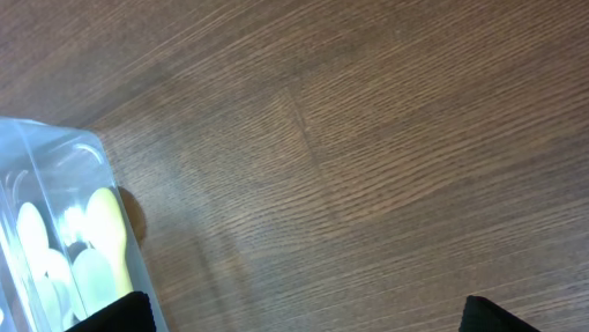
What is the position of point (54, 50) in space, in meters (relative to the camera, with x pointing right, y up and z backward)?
(-0.193, 0.093, -0.307)

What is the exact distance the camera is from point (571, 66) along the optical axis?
0.204 metres

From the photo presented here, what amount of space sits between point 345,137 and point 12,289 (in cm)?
31.6

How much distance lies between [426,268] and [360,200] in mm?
58

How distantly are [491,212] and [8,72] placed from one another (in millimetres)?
387

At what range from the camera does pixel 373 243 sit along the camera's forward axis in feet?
0.779

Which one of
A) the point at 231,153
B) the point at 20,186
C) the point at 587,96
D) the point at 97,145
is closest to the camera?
the point at 587,96

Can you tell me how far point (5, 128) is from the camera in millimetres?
246

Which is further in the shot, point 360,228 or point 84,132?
point 84,132

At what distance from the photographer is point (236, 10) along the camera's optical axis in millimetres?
261

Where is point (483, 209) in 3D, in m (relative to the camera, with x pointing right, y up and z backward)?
(0.113, -0.026, -0.218)

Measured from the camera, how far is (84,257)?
300 millimetres

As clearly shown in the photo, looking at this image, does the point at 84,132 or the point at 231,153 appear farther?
the point at 84,132

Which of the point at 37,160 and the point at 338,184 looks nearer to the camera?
the point at 338,184

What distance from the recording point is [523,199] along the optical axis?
21.2cm

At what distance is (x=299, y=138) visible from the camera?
25.0 centimetres

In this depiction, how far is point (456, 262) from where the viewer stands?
223 mm

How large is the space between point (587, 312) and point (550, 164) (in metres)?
0.087

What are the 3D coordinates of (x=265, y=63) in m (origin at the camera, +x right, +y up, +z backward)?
(-0.020, 0.069, -0.256)

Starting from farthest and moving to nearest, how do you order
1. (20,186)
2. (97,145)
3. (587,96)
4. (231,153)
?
1. (20,186)
2. (97,145)
3. (231,153)
4. (587,96)

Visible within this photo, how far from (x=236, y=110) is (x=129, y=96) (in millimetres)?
89

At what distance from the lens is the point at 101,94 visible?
29.5cm

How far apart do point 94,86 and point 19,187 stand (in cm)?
11.1
